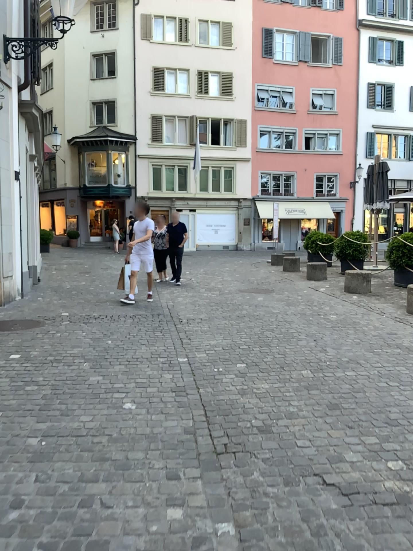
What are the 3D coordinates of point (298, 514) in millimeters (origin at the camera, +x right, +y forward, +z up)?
(418, 2059, -1097)

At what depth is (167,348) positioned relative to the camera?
4.71 m

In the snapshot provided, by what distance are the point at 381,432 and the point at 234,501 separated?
1145mm

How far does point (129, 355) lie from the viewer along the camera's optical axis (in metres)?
4.46

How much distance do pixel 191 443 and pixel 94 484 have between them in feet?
2.13

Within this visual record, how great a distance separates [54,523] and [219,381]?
1.98 meters

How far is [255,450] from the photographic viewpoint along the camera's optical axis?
264 cm

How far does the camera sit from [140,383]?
373 cm

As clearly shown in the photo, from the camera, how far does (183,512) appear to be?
2078 millimetres

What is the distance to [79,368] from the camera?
13.3 ft

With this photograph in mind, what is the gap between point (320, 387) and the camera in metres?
3.60

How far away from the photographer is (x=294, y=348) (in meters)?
4.69

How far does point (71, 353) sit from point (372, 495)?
311cm

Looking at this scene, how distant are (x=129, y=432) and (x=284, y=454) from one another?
0.96 m

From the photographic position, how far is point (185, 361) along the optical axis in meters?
4.31

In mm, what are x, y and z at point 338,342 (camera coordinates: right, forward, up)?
(1411, 4910, -777)

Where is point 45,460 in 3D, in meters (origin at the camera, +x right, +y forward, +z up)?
(-0.87, 2.50, -1.04)
